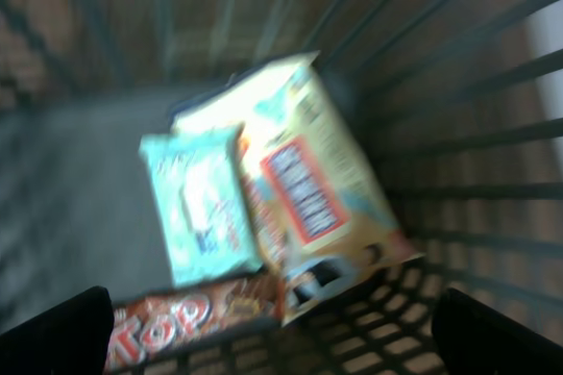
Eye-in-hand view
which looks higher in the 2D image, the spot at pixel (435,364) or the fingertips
the fingertips
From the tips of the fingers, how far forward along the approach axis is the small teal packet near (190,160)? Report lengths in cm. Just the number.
19.6
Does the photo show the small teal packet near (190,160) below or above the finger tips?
above
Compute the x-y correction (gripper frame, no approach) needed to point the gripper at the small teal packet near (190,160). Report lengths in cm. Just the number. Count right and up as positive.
-6.7, -3.3
